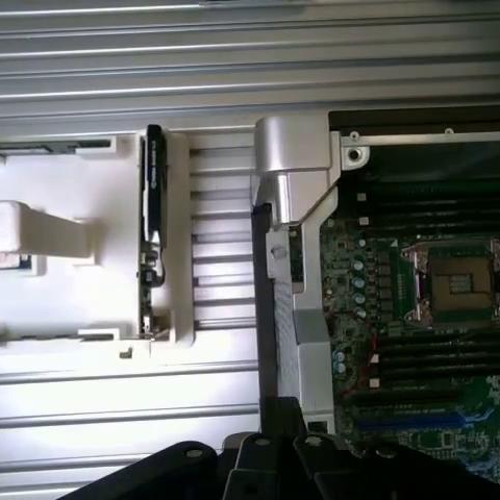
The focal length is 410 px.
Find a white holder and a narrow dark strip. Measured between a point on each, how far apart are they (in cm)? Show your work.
White holder: at (52, 240), depth ≈ 28.6 cm
Narrow dark strip: at (153, 207), depth ≈ 30.0 cm
Offset in the image plane ≈ 7.2 cm
Depth offset = 30.0 − 28.6 = 1.4 cm
Distance = √(offset in the image plane² + depth offset²) = √(7.2² + 1.4²) = 7.3 cm
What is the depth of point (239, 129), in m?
0.387
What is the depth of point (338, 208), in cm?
36.5
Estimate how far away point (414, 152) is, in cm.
23.3
